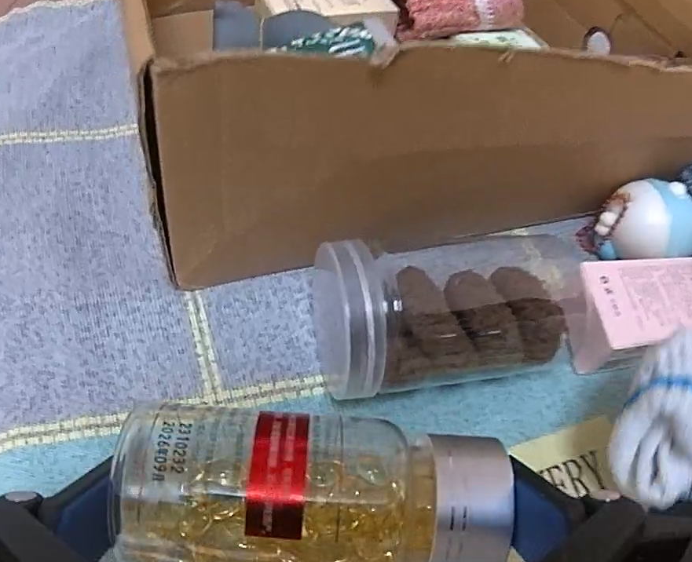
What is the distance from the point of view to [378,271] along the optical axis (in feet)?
0.593

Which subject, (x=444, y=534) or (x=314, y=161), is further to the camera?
(x=314, y=161)

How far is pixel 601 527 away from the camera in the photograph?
81mm

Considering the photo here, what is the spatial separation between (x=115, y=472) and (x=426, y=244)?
0.518ft

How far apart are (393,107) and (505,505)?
0.358 feet

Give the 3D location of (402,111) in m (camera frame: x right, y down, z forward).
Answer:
(0.017, -0.049, 0.163)

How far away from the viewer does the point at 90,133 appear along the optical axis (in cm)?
24.5

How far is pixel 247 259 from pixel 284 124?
2.46 inches

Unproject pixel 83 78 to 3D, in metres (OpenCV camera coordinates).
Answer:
(-0.132, -0.106, 0.266)

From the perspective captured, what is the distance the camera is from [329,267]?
185mm

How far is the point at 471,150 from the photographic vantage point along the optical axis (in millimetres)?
191

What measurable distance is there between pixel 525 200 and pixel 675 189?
7.3 centimetres

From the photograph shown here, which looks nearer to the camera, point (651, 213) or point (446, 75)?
point (446, 75)

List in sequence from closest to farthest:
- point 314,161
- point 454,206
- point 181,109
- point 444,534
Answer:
1. point 444,534
2. point 181,109
3. point 314,161
4. point 454,206

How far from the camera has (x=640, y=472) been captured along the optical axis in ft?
0.519

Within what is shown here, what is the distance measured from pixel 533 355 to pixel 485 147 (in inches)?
2.90

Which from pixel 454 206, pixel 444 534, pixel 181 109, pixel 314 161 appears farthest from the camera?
pixel 454 206

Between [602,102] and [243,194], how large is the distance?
126 mm

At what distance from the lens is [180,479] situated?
0.365 ft

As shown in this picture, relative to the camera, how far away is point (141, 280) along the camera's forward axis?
206 mm

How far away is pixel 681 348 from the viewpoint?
0.528 ft

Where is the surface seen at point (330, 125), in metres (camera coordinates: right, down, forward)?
(-0.004, -0.044, 0.160)

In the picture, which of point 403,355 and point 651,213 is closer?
point 403,355
